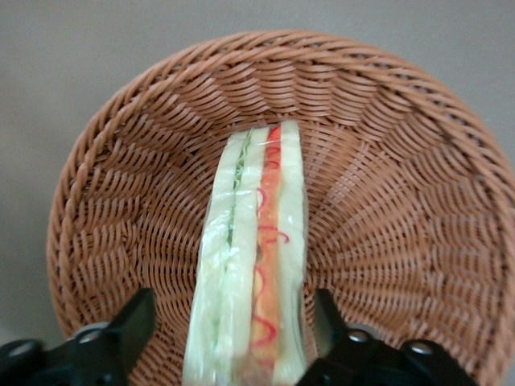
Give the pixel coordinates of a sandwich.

(253, 264)

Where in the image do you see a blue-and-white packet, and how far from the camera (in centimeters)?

I can't answer that: there isn't a blue-and-white packet in the photo.

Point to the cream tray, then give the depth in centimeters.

I can't see the cream tray here.

